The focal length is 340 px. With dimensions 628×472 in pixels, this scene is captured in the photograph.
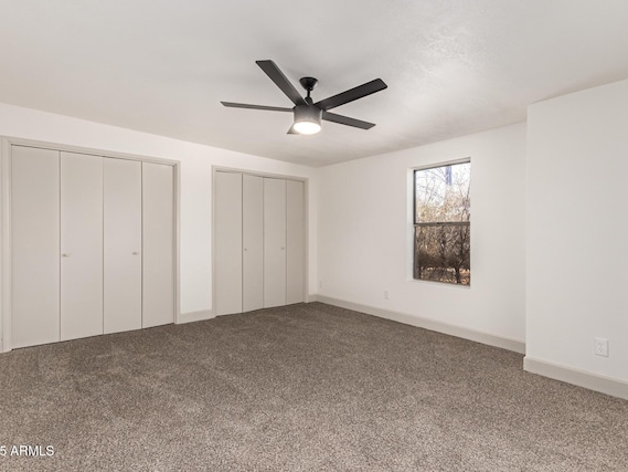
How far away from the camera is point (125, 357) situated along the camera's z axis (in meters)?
3.39

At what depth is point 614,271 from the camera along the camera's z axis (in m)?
2.54

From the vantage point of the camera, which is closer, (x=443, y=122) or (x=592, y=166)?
(x=592, y=166)

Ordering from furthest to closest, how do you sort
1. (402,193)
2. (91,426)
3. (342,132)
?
(402,193) > (342,132) > (91,426)

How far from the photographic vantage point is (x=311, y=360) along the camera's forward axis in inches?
129

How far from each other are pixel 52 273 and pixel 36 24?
8.83 ft

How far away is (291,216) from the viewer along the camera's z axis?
5898 millimetres

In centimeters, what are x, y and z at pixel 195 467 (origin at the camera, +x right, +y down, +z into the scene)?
(-60, 119, 178)

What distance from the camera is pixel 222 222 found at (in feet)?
16.7

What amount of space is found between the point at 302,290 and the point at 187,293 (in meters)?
2.05

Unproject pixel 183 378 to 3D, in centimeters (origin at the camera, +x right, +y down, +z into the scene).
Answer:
(-107, 118, 288)

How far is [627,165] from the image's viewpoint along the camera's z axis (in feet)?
8.12

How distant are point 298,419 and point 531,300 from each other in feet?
7.49

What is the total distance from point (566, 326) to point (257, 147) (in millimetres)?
4068

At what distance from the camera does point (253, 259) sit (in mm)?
5432

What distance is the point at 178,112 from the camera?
3.49 m

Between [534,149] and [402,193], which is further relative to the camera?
[402,193]

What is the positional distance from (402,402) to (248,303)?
3.39 m

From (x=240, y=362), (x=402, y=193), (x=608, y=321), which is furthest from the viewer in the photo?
(x=402, y=193)

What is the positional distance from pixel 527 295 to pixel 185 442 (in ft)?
9.63

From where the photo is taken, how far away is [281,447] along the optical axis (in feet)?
6.37

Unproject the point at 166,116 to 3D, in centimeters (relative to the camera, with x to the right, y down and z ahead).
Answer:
(-154, -125, 364)

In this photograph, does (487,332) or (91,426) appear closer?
(91,426)
